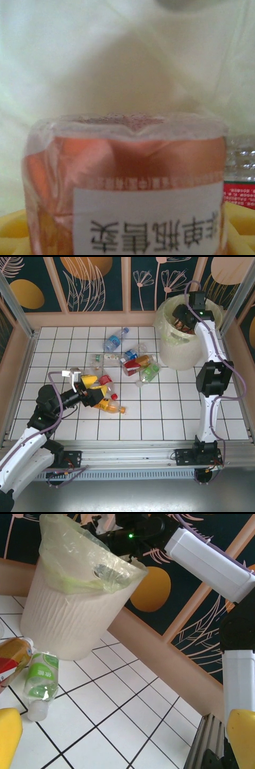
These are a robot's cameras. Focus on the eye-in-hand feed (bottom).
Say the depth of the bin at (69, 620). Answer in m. Around 0.468m.
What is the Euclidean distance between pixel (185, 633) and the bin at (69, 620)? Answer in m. Roughly 0.473m in a straight line.
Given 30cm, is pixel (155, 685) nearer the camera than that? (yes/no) No
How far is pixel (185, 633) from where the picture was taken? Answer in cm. The depth is 78.9cm.
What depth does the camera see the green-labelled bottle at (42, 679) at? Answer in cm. Somewhere near 39.0cm.
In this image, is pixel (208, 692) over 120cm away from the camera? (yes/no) No
